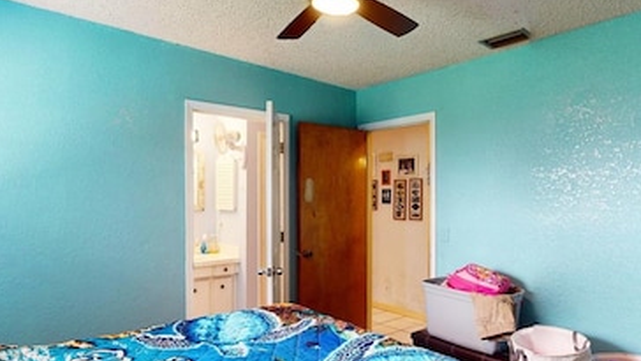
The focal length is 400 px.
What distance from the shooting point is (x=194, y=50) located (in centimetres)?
285

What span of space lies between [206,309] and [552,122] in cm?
296

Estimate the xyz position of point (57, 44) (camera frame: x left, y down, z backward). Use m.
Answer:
(1.48, -0.76, -2.33)

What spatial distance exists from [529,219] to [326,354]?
6.10 feet

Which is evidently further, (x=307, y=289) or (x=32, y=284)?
(x=307, y=289)

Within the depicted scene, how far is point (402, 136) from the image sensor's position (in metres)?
4.89

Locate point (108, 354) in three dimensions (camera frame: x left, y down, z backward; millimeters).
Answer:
(818, 681, -1537)

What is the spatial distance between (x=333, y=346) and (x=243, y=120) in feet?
7.49

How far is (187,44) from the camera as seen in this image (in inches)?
110

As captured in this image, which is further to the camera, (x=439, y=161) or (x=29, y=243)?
(x=439, y=161)

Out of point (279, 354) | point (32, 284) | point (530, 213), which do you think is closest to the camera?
point (279, 354)

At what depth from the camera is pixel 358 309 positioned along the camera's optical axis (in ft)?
11.9

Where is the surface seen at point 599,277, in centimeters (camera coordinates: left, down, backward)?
(-171, 60, -235)

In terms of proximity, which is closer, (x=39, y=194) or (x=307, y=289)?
(x=39, y=194)

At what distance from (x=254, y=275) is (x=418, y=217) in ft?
7.01

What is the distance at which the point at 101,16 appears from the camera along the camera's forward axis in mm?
2398

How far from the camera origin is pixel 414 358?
145 centimetres

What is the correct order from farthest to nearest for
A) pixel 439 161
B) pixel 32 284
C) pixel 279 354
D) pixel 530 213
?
pixel 439 161, pixel 530 213, pixel 32 284, pixel 279 354

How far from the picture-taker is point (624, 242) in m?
2.27

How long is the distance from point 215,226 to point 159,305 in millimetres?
1368

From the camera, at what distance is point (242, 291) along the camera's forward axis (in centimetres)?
357

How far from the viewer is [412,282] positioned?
187 inches

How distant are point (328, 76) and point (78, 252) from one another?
2292mm
